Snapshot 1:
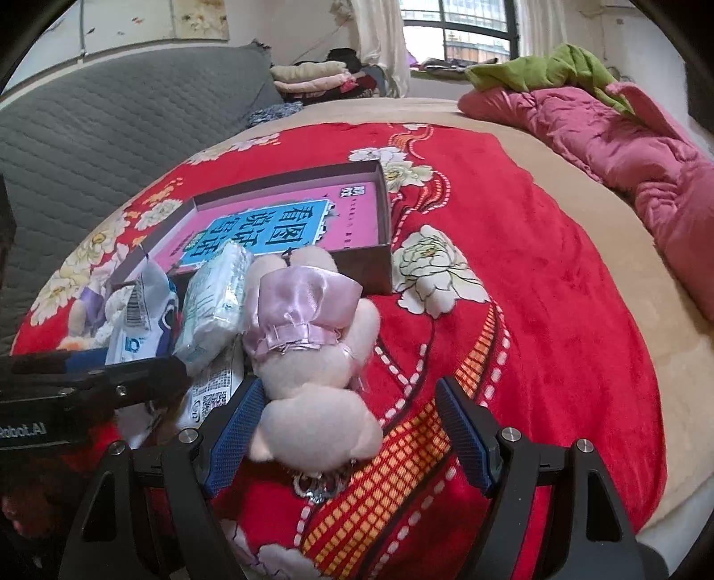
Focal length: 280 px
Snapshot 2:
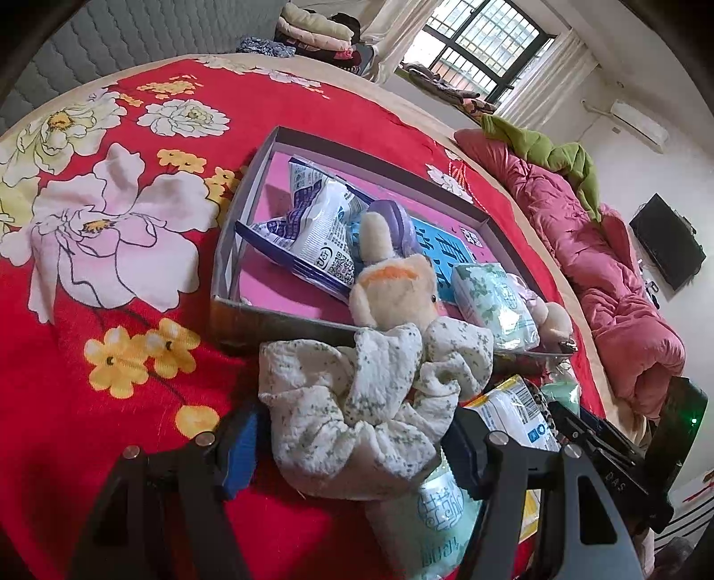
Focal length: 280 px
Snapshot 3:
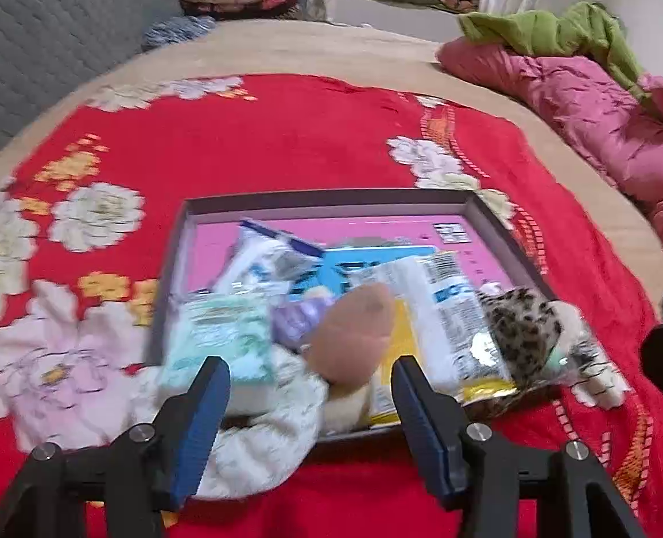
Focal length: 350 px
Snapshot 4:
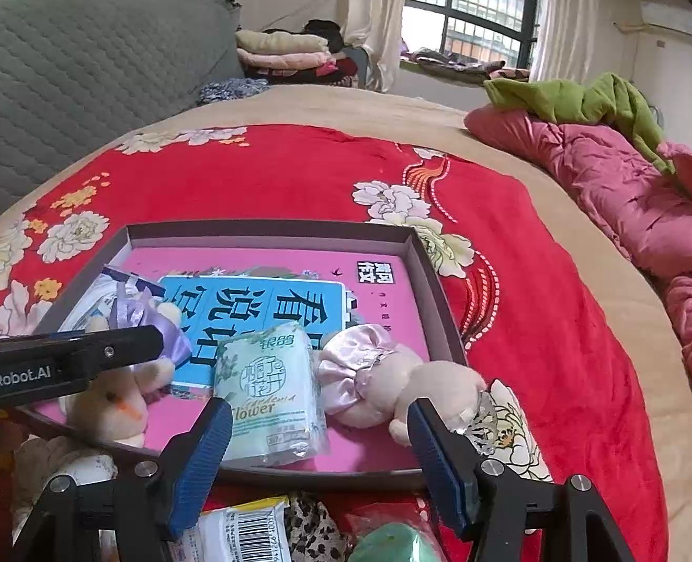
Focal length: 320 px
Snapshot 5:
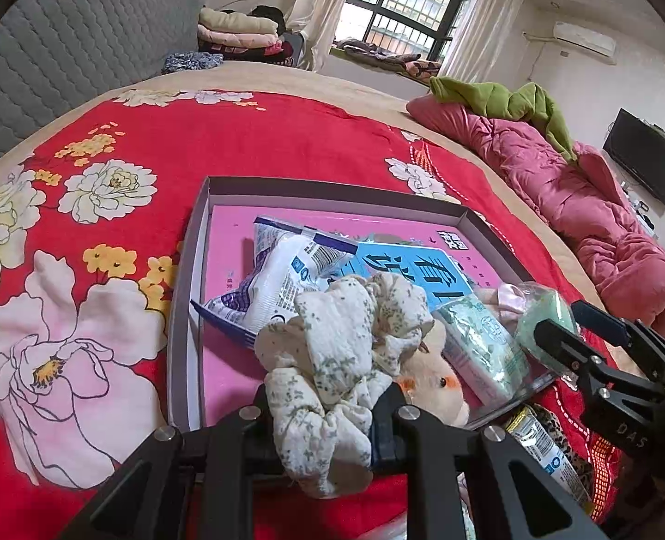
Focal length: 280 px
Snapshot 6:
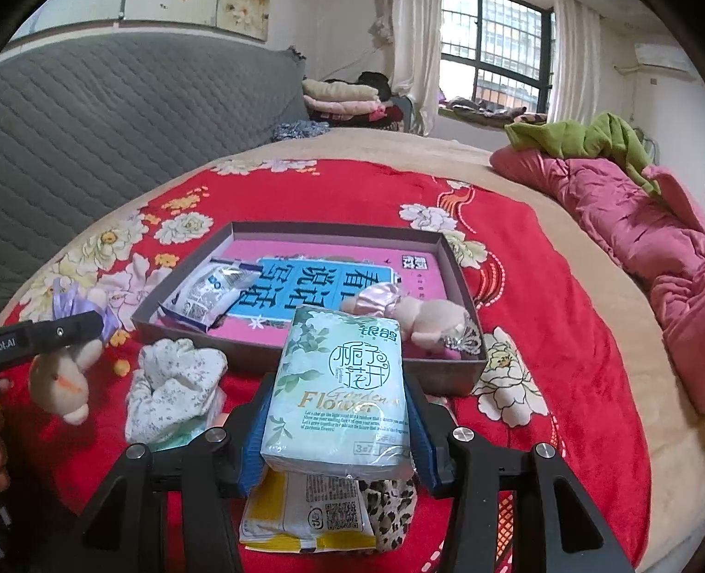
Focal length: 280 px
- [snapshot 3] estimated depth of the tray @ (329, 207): 34 centimeters.
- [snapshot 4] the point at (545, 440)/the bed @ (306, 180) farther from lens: The bed @ (306, 180).
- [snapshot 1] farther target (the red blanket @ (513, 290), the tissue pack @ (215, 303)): The red blanket.
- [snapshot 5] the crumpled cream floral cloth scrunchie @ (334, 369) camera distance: 8 centimeters.
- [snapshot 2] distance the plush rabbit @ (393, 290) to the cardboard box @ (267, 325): 6 centimeters.
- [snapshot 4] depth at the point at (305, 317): 24 centimeters.
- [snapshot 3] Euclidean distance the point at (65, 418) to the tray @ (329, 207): 29 centimeters.
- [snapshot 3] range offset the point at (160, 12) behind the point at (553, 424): 83 centimeters.
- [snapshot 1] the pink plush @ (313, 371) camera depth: 11 centimeters.
